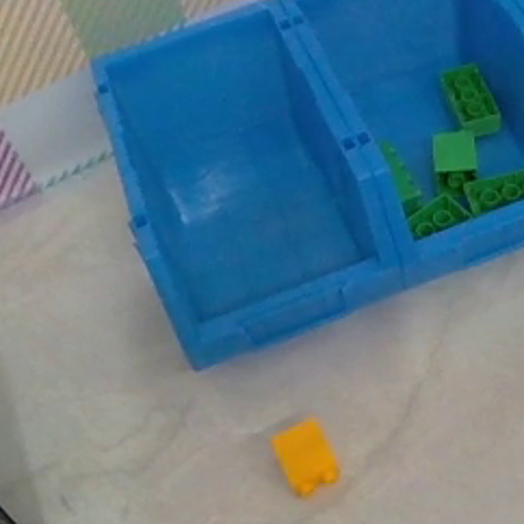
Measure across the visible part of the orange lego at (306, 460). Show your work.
True size: about 3.7 cm
Opposite edges: (292, 428), (317, 483)
Size in the image = sqrt((317 - 292)^2 + (483 - 428)^2) = 60 px
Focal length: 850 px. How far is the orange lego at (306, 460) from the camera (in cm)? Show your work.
Depth = focal length * true size / size in the image = 850 * 3.7 / 60 = 52.4 cm
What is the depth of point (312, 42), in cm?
61.9
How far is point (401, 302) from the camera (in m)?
0.608
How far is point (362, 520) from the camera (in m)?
0.518
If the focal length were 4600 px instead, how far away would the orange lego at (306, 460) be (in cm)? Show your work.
Depth = focal length * true size / size in the image = 4600 * 3.7 / 60 = 283.7 cm
